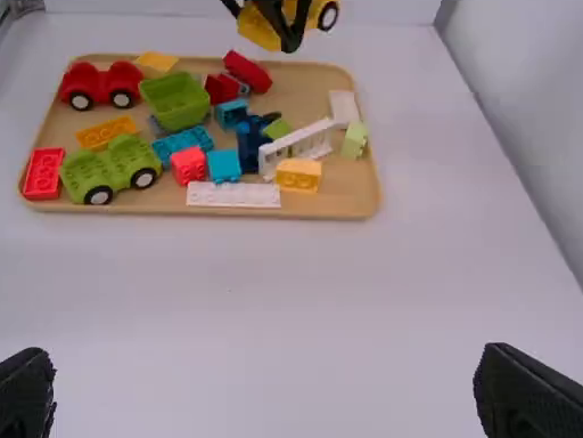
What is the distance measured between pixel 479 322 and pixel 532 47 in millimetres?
360

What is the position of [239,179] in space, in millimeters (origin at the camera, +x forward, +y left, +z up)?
(475, 56, 42)

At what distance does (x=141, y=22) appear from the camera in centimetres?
66.4

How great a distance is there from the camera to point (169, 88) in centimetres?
51.3

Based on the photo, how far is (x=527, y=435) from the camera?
8.6cm

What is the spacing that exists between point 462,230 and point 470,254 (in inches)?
1.18

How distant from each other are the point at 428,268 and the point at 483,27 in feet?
1.37

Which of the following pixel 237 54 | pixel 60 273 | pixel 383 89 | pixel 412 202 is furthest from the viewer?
pixel 383 89

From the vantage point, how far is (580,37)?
49.3 centimetres

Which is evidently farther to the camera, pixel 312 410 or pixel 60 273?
pixel 60 273

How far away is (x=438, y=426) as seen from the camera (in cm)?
36.0

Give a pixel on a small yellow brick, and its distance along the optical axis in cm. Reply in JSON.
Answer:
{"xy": [298, 175], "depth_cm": 47.0}

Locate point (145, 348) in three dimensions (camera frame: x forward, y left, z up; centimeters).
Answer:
(36.5, 12.1, -10.7)

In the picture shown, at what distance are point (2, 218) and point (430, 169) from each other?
0.47 meters

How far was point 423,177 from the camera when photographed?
0.53 meters

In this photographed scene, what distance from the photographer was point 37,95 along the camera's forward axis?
1.759 ft

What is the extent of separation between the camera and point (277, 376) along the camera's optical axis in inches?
14.41

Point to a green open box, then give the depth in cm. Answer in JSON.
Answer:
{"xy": [175, 102], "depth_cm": 51.6}

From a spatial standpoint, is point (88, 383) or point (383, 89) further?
point (383, 89)
